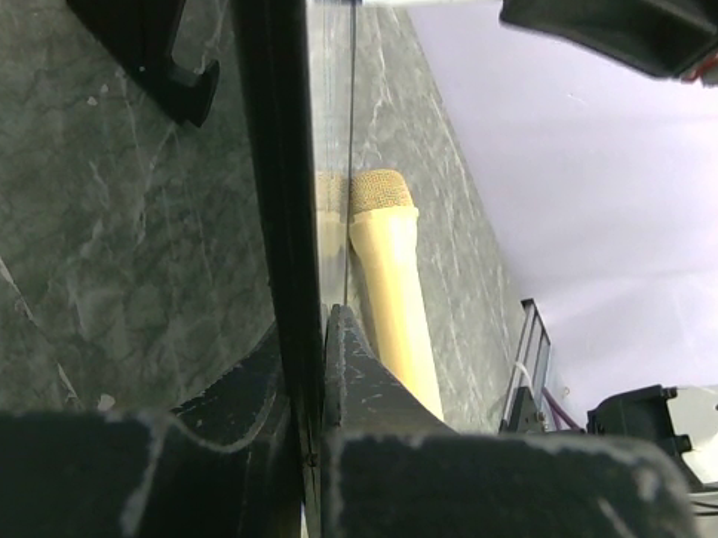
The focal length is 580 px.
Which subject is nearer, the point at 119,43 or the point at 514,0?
the point at 514,0

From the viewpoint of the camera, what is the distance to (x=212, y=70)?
0.26 metres

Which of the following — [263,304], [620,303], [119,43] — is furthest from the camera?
[620,303]

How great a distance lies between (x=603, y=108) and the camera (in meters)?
0.69

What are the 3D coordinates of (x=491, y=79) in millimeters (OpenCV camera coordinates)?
(163, -234, 708)

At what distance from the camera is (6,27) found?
20.6 centimetres

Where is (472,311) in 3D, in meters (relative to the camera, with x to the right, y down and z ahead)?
(0.112, 0.042, 0.582)

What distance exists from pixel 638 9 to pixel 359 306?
234 millimetres

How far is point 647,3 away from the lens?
0.621ft

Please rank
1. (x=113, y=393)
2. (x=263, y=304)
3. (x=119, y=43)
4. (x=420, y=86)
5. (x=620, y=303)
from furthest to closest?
(x=620, y=303) → (x=420, y=86) → (x=263, y=304) → (x=119, y=43) → (x=113, y=393)

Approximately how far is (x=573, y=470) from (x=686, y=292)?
2.675ft

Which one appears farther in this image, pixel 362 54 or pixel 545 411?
pixel 545 411

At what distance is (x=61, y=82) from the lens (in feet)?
0.73

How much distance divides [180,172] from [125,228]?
4.8cm

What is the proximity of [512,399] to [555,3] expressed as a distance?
0.50 meters

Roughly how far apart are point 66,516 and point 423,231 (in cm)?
50.1

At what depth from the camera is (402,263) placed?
0.37 m

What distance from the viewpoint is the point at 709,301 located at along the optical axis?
0.74 m

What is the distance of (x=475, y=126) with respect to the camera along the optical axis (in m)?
0.74

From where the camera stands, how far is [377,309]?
14.48 inches

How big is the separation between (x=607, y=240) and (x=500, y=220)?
0.14 m

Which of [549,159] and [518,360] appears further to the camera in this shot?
[549,159]

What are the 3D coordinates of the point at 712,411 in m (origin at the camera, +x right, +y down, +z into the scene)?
(0.278, 0.112, 0.463)
